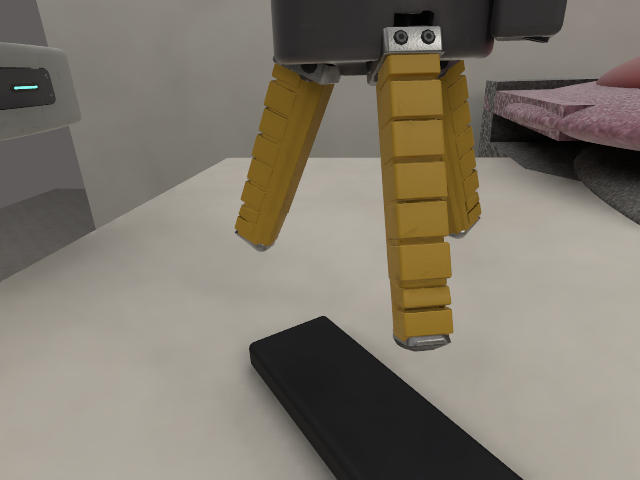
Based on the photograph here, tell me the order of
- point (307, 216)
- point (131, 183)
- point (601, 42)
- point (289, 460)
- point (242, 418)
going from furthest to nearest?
1. point (131, 183)
2. point (601, 42)
3. point (307, 216)
4. point (242, 418)
5. point (289, 460)

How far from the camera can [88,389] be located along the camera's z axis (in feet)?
0.83

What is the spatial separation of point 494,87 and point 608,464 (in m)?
0.96

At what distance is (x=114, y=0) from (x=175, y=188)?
33.66 inches

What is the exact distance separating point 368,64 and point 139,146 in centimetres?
137.1

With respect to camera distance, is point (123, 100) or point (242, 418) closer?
point (242, 418)

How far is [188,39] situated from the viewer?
3.915 ft

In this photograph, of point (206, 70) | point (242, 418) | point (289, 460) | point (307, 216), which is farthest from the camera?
point (206, 70)

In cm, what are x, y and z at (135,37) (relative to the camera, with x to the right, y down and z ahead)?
(-55.0, -60.3, 121.5)

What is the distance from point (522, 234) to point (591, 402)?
0.26 metres

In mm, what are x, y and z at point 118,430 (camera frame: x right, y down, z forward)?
(-110, 104, 222)

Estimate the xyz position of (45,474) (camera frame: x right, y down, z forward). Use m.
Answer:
(-0.134, 0.114, 0.198)

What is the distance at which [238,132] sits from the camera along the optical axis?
4.186 feet

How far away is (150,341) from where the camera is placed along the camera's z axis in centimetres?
29.5

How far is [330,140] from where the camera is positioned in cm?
124.0

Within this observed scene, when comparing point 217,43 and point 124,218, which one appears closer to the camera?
point 124,218

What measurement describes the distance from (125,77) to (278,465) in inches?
53.65

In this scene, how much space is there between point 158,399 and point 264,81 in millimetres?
1117

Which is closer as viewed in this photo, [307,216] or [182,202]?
[307,216]

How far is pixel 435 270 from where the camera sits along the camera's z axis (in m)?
0.13

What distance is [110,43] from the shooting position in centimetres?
123.4

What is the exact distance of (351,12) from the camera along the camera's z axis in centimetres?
12.8

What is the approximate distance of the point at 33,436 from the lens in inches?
8.66
